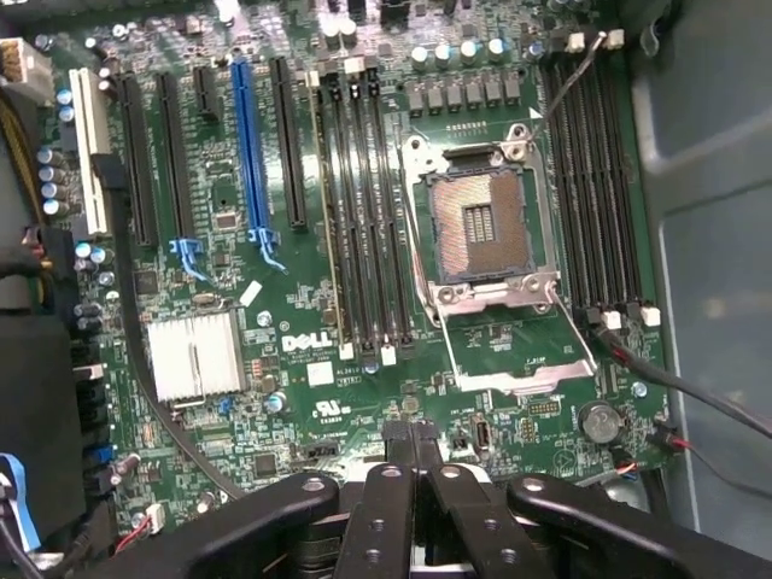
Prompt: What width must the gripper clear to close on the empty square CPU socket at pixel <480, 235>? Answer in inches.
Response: 1.9in

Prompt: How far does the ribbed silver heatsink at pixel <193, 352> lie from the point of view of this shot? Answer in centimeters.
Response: 24.4cm

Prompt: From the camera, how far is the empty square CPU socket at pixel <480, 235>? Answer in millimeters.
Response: 253mm

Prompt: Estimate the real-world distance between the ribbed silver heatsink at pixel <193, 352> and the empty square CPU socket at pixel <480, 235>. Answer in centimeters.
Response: 16.2cm

